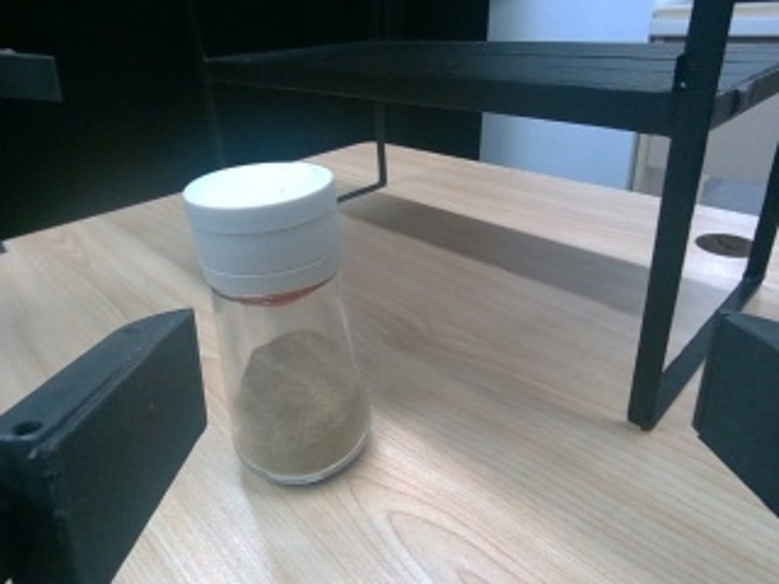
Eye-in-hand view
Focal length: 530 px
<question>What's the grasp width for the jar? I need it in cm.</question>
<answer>Roughly 5.1 cm</answer>
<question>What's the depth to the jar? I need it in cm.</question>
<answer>Roughly 20.5 cm</answer>
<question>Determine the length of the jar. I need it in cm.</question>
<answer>Roughly 14.0 cm</answer>
